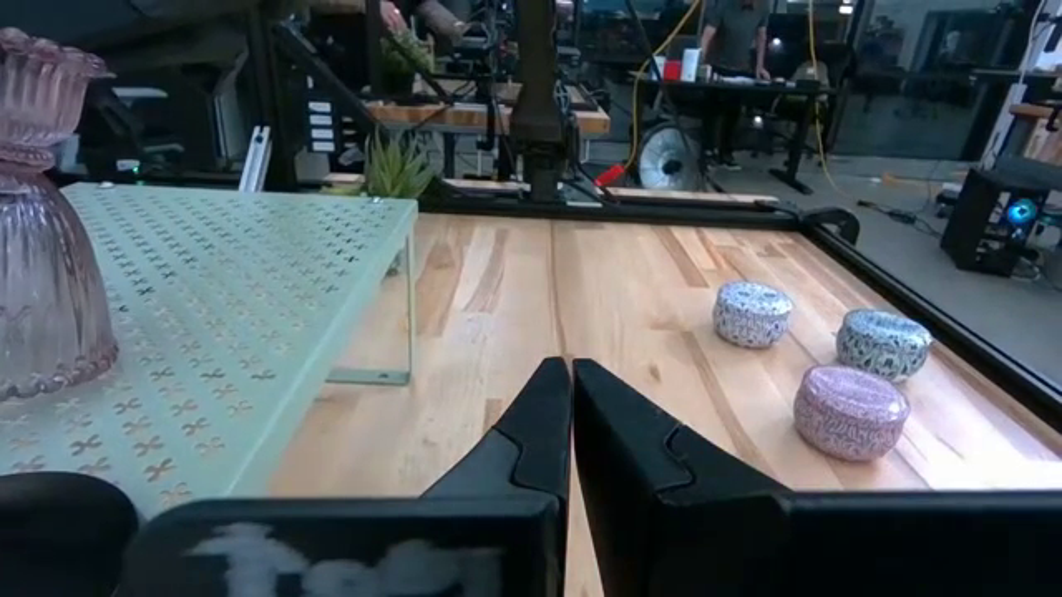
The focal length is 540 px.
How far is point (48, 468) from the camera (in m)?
0.131
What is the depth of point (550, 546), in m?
0.036
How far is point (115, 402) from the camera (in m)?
0.154
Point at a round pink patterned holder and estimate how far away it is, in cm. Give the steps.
Pixel: (850, 407)
Edge pixels: (835, 454), (863, 372)
Span in pixels = √((863 − 835)² + (454 − 372)²) = 87 px
Real span ≈ 5.7 cm
Depth = focal length × real span ÷ span in pixels = 540 × 5.7 ÷ 87 = 35.4 cm
